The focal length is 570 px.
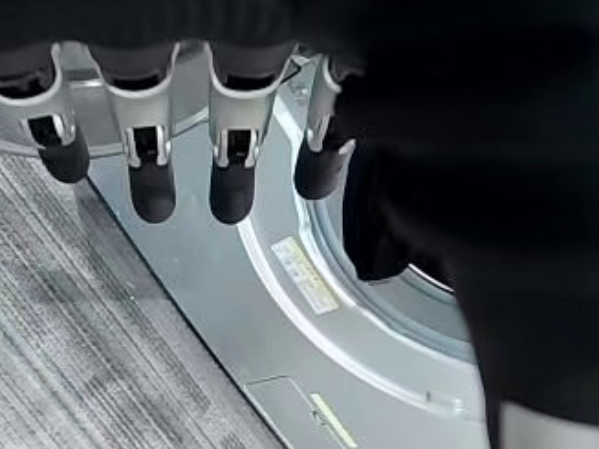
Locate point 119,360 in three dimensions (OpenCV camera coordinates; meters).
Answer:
(-0.217, 0.164, 0.665)

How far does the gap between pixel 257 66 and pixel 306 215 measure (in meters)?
0.47

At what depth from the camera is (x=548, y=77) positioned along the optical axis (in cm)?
5.6

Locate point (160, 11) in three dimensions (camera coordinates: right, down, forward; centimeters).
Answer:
(-1.9, -2.9, 8.2)

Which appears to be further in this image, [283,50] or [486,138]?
[283,50]

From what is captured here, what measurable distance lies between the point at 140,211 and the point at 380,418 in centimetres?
53.1

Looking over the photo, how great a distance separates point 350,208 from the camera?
57.0 centimetres

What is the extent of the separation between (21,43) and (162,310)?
0.67 metres

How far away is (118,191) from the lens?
0.68 m

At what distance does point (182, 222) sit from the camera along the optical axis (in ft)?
2.11

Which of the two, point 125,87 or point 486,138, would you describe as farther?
point 125,87

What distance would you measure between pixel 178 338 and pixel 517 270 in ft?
2.31

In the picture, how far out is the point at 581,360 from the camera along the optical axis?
0.224 ft

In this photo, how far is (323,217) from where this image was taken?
580mm

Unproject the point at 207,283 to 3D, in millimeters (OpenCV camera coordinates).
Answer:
(-107, 68, 670)

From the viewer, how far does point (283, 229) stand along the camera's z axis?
595mm

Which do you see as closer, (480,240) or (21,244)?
(480,240)

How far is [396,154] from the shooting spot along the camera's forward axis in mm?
71

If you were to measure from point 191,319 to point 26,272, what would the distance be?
21.1 centimetres

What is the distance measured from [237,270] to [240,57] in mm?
540

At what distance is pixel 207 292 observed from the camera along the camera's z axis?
67.8 centimetres

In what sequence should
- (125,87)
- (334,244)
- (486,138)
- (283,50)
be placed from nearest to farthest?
1. (486,138)
2. (283,50)
3. (125,87)
4. (334,244)

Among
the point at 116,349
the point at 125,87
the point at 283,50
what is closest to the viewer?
the point at 283,50
